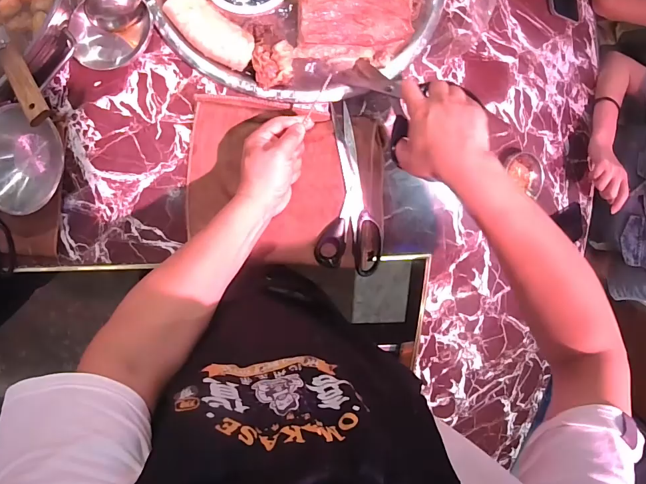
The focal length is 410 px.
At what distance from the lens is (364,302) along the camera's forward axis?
1.583m

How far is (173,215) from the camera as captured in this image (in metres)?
0.544

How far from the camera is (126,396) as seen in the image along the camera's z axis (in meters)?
0.280

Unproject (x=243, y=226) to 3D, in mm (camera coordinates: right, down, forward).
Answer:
(-88, -18, 449)

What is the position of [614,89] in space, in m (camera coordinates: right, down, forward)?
(0.593, -0.298, 0.621)

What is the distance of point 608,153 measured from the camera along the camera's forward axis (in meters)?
0.576

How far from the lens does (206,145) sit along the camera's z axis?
525 mm

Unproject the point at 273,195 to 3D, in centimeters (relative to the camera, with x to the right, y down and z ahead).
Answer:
(-5.6, -5.4, 46.6)

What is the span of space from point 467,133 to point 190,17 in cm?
35.8

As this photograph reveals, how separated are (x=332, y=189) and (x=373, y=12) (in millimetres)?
257

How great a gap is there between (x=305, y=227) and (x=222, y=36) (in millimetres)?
288

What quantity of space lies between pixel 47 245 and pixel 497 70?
75.1cm

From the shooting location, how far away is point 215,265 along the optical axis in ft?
1.374

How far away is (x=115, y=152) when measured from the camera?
50.8 centimetres

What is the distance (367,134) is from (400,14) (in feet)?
0.597

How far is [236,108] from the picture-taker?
0.513 m

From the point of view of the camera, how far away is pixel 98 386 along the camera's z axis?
0.870 feet

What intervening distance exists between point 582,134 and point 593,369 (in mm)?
544
